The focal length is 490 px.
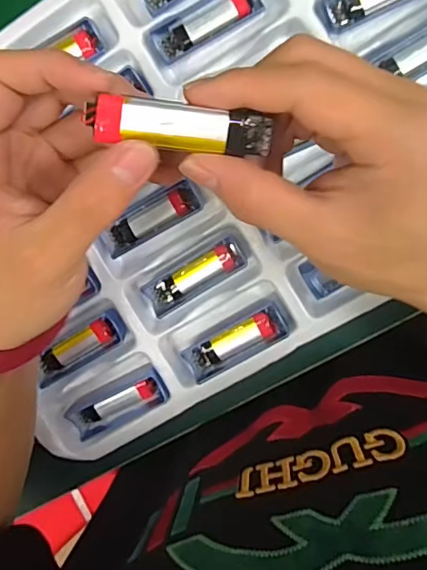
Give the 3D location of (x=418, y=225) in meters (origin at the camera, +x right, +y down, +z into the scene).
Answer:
(0.071, -0.022, 0.170)

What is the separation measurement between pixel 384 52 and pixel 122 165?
0.780 ft

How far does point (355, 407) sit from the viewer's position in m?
0.32

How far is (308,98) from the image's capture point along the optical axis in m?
0.16

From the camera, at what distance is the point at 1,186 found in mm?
182

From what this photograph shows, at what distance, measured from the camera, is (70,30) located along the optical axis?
333 millimetres

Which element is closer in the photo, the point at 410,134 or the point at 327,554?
the point at 410,134

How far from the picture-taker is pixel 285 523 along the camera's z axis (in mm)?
267

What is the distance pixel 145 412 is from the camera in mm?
402

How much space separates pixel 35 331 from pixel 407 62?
28.5cm

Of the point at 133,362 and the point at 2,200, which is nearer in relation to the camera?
the point at 2,200

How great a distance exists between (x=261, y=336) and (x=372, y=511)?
144mm

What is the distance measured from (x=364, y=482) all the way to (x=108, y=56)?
312mm

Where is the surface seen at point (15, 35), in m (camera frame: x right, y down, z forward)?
(-0.149, -0.187, 0.340)

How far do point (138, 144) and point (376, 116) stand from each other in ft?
0.27

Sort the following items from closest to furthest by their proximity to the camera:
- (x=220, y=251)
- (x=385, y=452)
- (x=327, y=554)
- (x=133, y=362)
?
(x=327, y=554), (x=385, y=452), (x=220, y=251), (x=133, y=362)

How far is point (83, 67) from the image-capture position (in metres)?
0.17

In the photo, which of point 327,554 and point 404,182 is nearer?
point 404,182

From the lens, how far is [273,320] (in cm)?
36.9

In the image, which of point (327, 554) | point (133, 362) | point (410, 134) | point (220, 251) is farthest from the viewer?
point (133, 362)

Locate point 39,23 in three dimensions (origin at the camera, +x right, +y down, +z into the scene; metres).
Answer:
(-0.131, -0.195, 0.338)

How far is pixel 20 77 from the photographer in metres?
0.17

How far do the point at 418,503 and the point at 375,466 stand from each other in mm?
31
